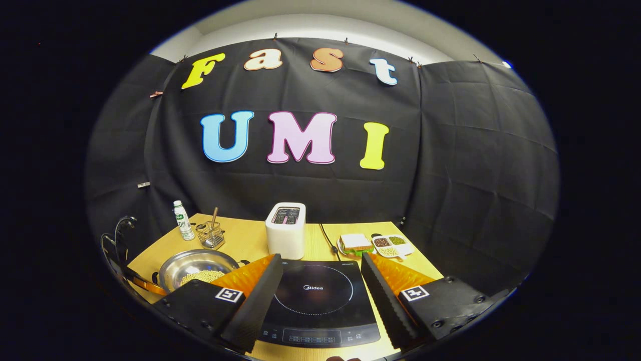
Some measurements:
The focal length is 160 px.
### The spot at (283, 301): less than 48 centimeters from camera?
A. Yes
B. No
A

